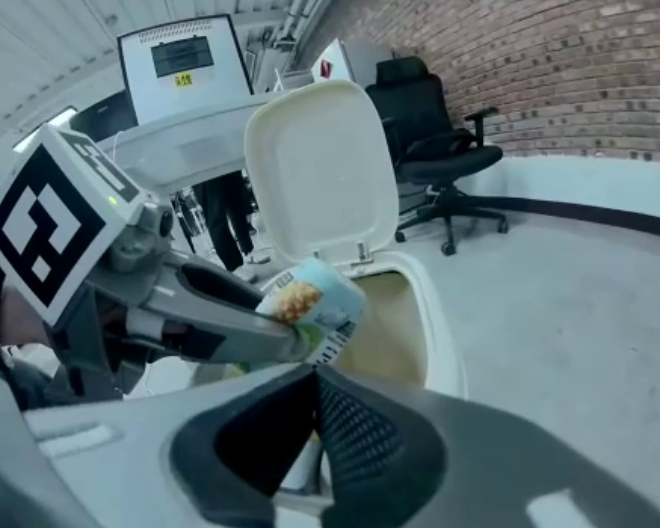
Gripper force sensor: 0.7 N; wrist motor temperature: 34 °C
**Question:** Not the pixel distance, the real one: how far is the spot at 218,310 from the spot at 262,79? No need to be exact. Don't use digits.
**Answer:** Four thousand five hundred seventy-nine millimetres

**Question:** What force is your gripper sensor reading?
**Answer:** My gripper force sensor reads 0.7 N.

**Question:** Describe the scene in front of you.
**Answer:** A second gripper with a black-and-white marker cube on it holds a printed food package over an open, pale bin with its lid raised. Behind it are a black office chair, a brick wall and a white table with equipment on it. Someone's dark-trousered legs can be seen in the background, and your own gripper's fingers are at the bottom of the view.

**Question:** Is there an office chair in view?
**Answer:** Yes, a black one.

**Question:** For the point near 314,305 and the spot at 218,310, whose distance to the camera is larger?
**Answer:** The point near 314,305

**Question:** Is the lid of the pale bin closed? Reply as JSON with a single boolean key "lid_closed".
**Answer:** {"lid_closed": false}

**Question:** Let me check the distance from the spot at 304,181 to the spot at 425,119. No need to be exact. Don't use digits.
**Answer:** One thousand three hundred thirty-six millimetres

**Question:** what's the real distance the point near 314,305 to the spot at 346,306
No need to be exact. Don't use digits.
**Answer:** Twenty-four millimetres

